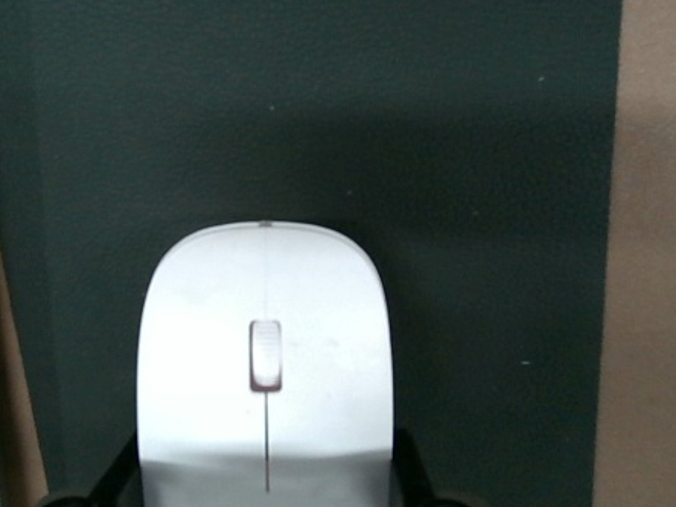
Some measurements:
**How far from the camera would you say the mouse at (262, 387) is? Reply in plain English.**
From where the picture was taken, the mouse at (262, 387) is about 13 centimeters away.

**How much distance separates the camera from the surface at (358, 9)? Reply in plain English.**
The scene depth at the surface at (358, 9) is 14 centimeters.

**Camera-to-surface at (535, 82) range? Reply in plain English.**
The surface at (535, 82) sits 15 centimeters from the camera.

**Let me check the distance from the mouse at (262, 387) to the surface at (530, 121). Reply in plain English.**
The actual distance between the mouse at (262, 387) and the surface at (530, 121) is close to 9 centimeters.

**Let me know the depth of the surface at (606, 213). Reply in plain English.**
The camera is separated from the surface at (606, 213) by 15 centimeters.

